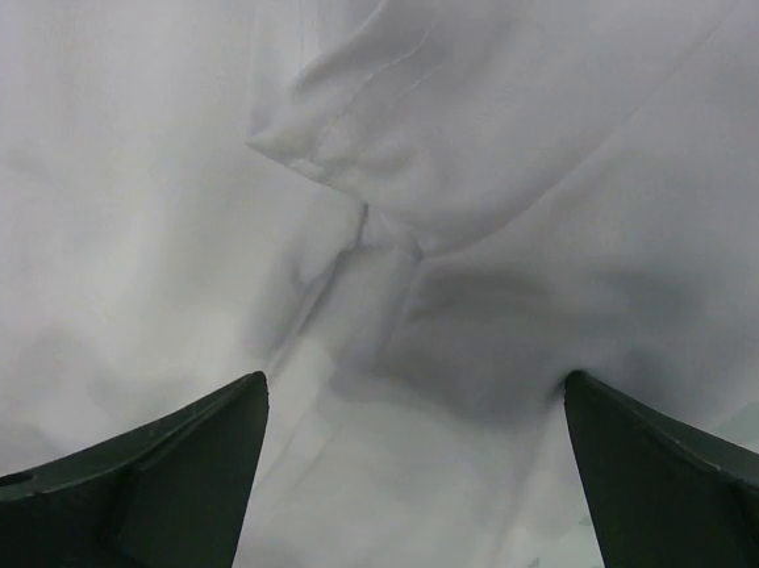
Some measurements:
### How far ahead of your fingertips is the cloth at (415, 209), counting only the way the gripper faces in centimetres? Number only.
2.4

